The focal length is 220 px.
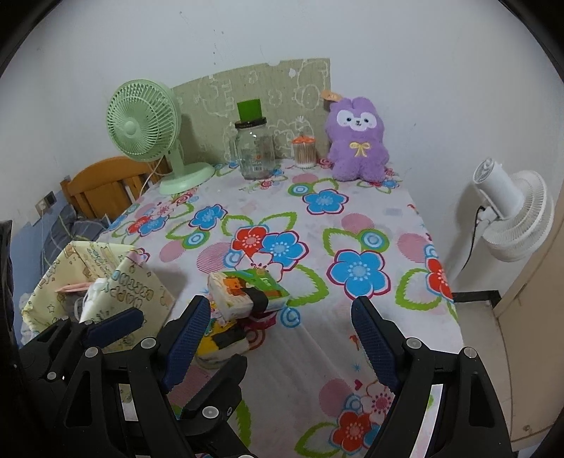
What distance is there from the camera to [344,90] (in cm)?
43.2

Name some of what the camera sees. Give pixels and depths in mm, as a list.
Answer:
- small swab jar (305, 149): 487 mm
- green board (254, 88): 470 mm

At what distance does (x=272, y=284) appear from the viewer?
22.7 cm

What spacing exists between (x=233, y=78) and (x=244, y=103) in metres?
0.169

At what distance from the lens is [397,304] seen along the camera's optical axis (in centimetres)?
21.3

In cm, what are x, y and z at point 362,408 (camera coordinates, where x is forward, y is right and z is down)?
(13.8, 7.2, 14.6)

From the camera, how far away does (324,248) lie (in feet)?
0.974

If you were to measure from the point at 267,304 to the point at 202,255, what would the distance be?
15.5 centimetres

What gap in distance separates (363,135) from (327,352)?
1.356ft

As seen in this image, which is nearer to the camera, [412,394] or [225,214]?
[412,394]

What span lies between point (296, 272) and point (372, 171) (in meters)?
0.293

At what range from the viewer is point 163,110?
34.9 cm

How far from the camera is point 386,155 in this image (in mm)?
412

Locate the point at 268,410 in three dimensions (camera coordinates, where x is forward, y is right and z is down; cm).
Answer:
(14.9, -1.1, 14.9)

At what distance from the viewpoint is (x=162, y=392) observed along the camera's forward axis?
51 mm

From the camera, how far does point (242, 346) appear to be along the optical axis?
0.189 m

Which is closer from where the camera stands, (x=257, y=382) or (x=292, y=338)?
(x=257, y=382)
